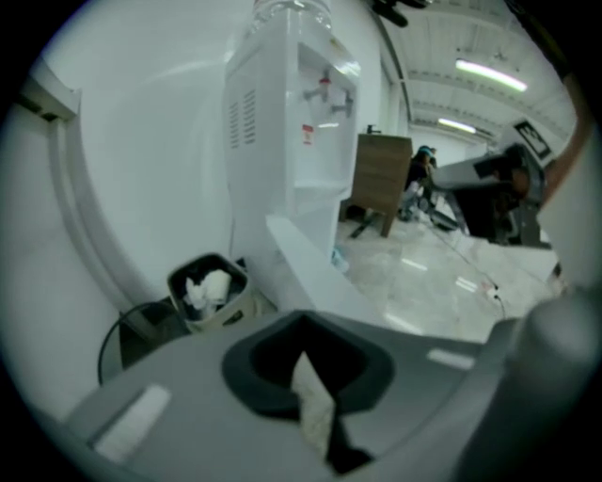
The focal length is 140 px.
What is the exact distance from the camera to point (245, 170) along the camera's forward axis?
29.3 cm

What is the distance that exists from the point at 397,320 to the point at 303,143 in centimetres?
68.4

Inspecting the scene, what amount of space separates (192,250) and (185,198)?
7.64 inches

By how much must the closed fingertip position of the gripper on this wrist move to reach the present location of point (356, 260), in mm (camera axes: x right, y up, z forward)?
(306, -60, 691)

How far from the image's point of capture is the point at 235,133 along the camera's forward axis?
10.51 inches

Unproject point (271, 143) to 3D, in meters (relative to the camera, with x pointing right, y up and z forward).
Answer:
(-0.056, 0.174, 0.221)

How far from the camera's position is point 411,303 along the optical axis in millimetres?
527

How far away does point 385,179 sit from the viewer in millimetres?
896

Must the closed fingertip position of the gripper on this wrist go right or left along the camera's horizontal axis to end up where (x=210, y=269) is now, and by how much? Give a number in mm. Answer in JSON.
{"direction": "left", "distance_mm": 346}

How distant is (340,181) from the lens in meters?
0.41

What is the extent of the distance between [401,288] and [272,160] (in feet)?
2.52

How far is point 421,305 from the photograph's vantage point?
0.51m

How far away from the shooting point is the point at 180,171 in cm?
32.8

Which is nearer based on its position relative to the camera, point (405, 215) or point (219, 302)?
point (219, 302)

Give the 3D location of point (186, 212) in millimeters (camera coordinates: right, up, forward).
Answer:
(-386, 96, 391)

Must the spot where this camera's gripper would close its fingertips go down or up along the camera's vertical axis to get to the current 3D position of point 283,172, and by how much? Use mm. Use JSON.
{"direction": "up", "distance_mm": 172}

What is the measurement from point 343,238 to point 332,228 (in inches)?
20.12

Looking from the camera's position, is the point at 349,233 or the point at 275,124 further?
the point at 349,233

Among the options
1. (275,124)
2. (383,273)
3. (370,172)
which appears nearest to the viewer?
(275,124)

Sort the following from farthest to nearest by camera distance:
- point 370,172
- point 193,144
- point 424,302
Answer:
point 370,172 → point 424,302 → point 193,144

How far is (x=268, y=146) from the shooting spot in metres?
0.23

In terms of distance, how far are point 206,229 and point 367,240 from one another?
996 mm

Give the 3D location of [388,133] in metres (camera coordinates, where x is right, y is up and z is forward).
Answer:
(1.813, 2.272, 2.279)

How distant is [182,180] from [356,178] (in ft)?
3.61

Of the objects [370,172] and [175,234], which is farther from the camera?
[370,172]

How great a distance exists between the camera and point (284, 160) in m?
0.22

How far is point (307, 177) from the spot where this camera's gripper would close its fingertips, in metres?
0.29
